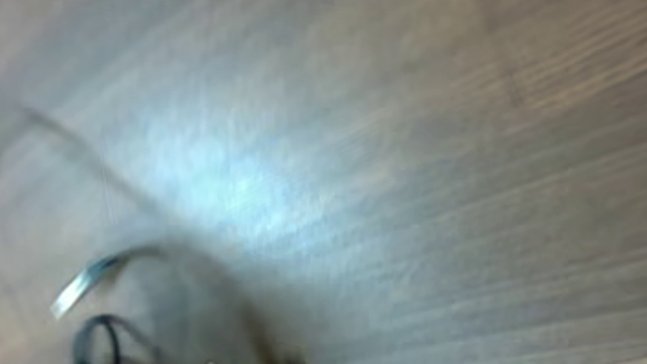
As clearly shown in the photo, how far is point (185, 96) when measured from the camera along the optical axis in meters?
0.374

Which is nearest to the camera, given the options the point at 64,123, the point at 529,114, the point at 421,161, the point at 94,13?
the point at 529,114

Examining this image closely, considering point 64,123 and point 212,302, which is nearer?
point 212,302

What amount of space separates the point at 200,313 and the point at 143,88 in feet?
0.501

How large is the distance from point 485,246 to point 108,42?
27.7cm

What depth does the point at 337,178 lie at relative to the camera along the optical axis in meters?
0.329

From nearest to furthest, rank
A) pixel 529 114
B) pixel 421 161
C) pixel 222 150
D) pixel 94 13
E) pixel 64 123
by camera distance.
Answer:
pixel 529 114 < pixel 421 161 < pixel 222 150 < pixel 94 13 < pixel 64 123

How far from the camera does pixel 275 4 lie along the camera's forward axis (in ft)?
1.094

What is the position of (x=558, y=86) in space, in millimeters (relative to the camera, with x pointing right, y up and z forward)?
(106, 43, 268)

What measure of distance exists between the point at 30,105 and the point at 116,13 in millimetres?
115

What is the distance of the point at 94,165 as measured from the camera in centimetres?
42.3

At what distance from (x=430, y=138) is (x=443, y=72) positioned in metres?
0.033

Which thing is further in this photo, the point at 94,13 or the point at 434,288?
the point at 94,13

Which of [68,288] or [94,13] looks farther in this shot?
[68,288]

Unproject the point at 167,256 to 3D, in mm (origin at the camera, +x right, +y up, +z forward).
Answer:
(-105, -51, 400)

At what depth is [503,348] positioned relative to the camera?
0.969ft

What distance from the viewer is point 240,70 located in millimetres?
351

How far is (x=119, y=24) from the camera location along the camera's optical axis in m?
0.392

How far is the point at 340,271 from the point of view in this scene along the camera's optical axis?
33.6 cm

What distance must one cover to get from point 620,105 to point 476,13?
77mm

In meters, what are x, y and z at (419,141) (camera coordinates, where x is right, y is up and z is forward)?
(0.049, 0.020, 0.303)

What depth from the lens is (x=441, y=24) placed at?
0.290 meters

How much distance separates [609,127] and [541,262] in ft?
0.228
